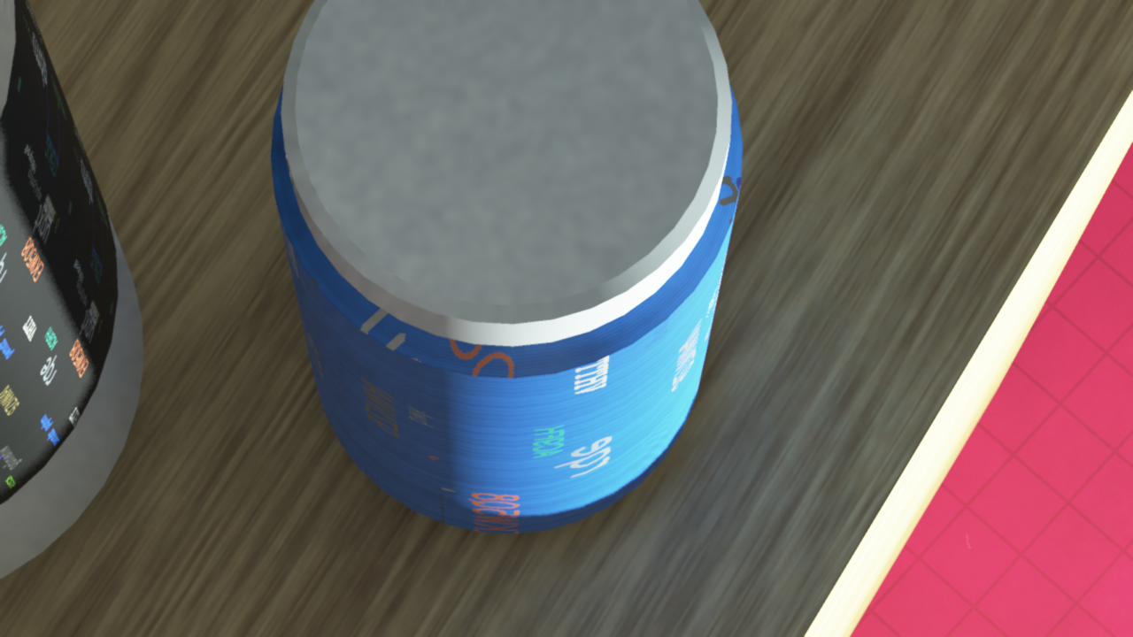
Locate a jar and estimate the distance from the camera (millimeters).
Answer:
[506,241], 451 millimeters

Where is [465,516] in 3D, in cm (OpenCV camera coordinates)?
(-1.7, 3.3, 55.4)

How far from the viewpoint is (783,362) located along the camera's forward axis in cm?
57.8

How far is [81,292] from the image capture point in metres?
0.503

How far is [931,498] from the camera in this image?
1125 mm

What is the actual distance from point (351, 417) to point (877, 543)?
20.2 centimetres

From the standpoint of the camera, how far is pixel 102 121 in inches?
23.17

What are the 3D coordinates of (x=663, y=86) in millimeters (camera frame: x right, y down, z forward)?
(13, -32, 457)

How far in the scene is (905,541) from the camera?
1.126 meters

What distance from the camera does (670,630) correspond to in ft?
1.854

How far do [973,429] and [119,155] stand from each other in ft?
1.967

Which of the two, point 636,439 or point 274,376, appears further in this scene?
point 274,376

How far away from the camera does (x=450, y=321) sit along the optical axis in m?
0.452

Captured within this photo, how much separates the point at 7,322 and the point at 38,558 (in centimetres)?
10.7

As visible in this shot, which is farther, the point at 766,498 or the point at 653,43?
the point at 766,498

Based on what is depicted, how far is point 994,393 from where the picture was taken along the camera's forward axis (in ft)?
3.723

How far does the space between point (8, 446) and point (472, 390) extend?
3.12 inches

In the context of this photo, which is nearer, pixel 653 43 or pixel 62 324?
pixel 653 43
